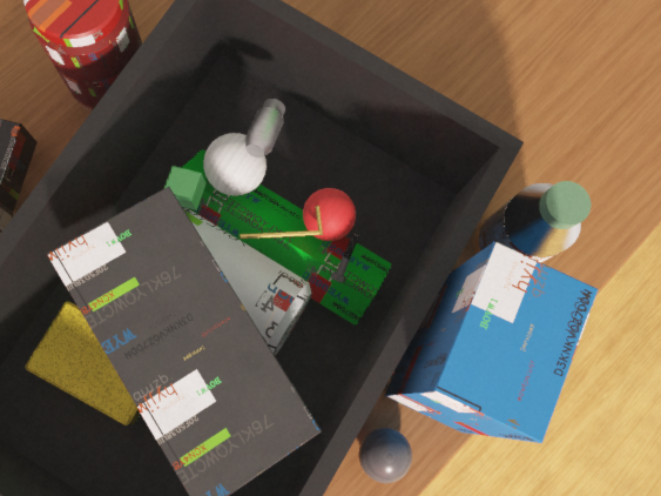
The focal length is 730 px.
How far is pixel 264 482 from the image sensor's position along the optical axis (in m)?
0.56

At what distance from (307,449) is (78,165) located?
271mm

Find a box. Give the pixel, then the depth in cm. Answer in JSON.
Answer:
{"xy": [184, 347], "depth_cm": 43.9}

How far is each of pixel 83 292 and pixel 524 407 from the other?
26.4 centimetres

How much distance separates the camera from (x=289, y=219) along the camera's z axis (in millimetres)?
562

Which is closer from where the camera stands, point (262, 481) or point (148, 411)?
point (148, 411)

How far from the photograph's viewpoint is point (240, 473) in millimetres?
430

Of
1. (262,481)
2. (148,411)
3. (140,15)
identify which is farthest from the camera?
(140,15)

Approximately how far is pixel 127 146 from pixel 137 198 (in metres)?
0.06

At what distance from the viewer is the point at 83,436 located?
0.55 meters

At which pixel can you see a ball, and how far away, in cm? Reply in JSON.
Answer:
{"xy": [331, 213], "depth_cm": 53.3}

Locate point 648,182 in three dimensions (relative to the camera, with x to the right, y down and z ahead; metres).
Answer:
(0.274, -0.056, 0.642)

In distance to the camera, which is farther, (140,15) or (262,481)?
(140,15)

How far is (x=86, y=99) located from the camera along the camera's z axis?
1.908 feet

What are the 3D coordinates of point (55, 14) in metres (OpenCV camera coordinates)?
(-0.186, -0.158, 0.488)

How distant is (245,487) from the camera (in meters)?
0.56

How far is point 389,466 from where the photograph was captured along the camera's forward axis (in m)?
0.54

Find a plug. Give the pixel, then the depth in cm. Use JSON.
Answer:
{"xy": [264, 128], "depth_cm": 51.5}

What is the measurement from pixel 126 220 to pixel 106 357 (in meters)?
0.14

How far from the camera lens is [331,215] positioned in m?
0.53
